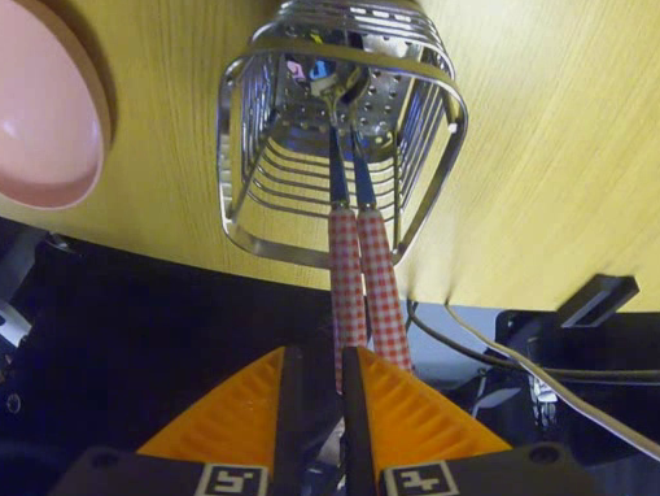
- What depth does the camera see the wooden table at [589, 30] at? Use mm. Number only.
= 158
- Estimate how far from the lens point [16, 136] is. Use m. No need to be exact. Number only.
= 0.27
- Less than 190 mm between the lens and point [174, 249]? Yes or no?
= no
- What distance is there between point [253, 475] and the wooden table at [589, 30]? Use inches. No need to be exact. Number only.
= 10
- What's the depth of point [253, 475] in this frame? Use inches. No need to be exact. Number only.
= 3
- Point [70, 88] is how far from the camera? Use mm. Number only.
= 229
